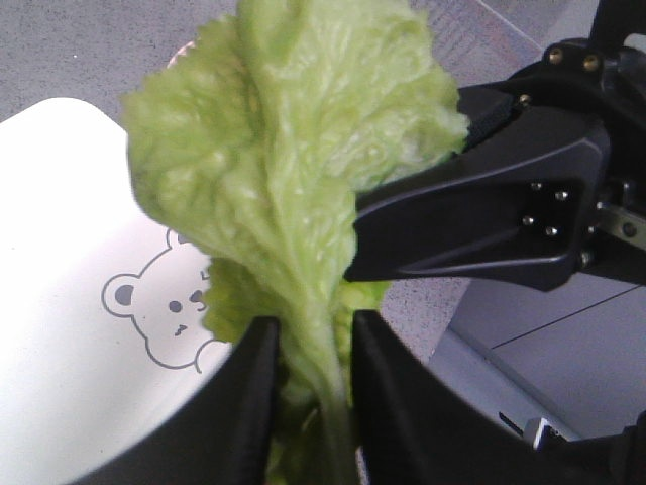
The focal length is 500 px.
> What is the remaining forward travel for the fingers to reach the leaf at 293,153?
Around 1.3 centimetres
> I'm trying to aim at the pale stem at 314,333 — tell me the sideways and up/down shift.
Right by 0.0 centimetres, up by 0.9 centimetres
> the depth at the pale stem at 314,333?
Around 11.0 centimetres
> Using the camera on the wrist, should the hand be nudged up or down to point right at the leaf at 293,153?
Up
